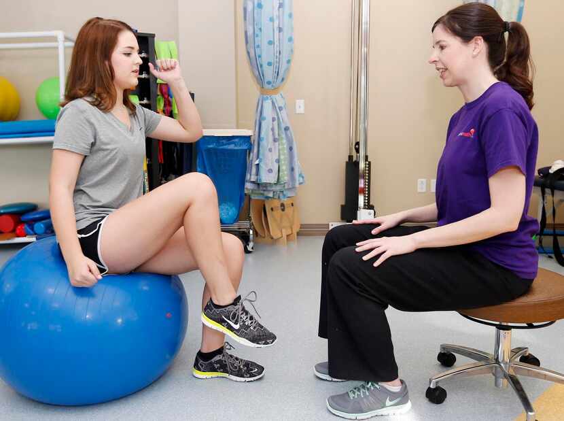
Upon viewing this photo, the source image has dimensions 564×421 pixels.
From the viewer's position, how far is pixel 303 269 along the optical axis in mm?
3375

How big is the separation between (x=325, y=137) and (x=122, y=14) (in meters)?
1.84

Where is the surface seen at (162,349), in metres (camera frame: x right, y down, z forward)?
(-0.37, 0.43, 1.69)

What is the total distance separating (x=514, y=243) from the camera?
1515mm

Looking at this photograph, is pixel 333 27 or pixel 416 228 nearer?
pixel 416 228

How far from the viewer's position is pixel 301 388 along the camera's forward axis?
71.2 inches

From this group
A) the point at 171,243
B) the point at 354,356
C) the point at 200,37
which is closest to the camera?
the point at 354,356

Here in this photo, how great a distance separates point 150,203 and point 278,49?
251cm

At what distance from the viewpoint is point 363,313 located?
4.91ft

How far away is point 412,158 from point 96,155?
10.5 feet

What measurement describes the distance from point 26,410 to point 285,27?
3.01 meters

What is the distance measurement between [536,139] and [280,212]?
9.05 ft

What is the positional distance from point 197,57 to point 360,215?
1686 millimetres

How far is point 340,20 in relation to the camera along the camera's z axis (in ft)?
14.0

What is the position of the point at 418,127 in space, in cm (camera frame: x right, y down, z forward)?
(111, -67, 439)

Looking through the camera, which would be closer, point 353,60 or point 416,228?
point 416,228

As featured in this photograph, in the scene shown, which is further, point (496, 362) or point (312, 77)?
point (312, 77)

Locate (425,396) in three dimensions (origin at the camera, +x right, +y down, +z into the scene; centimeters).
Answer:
(46, 59, 173)

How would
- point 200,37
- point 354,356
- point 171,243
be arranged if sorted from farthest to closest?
point 200,37 > point 171,243 > point 354,356

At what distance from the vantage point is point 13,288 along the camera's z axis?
1566 millimetres

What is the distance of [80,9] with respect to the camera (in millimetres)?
4105

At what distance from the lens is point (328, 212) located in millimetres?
4480

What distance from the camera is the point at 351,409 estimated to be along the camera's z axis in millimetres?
1609
